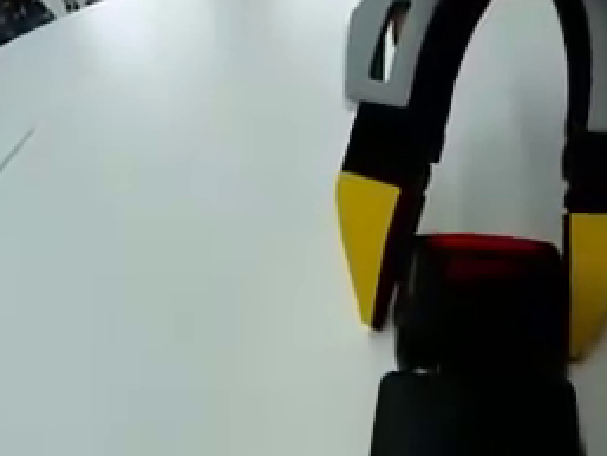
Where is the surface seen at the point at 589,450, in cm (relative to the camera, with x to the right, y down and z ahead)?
(8.0, 6.4, 11.6)

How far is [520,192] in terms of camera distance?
0.20 meters

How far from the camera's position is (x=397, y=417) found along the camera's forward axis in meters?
0.11

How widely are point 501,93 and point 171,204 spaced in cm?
18.3

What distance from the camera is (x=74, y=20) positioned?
64.4cm

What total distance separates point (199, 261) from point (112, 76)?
0.27 m

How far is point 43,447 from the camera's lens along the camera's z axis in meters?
0.16

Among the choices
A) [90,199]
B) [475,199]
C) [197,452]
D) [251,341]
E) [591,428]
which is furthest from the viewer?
[90,199]

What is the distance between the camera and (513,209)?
191 mm

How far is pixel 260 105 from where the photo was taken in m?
0.29

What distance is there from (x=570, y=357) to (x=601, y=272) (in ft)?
0.10

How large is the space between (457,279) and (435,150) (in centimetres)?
4.5

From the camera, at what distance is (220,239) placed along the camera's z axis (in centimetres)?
21.3

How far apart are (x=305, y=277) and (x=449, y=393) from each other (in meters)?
0.09

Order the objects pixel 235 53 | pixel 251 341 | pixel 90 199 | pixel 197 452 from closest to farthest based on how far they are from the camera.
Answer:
1. pixel 197 452
2. pixel 251 341
3. pixel 90 199
4. pixel 235 53

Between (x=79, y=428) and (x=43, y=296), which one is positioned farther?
(x=43, y=296)

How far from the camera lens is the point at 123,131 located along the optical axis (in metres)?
0.31

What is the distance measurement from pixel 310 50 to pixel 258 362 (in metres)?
0.24

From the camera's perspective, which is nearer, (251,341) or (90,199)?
(251,341)

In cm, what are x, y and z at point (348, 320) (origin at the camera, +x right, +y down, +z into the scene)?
(1.5, 3.2, 16.9)

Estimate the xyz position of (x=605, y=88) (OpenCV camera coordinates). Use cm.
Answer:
(8.0, -4.2, 11.7)

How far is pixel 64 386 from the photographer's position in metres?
0.18

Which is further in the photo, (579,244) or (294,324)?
(294,324)
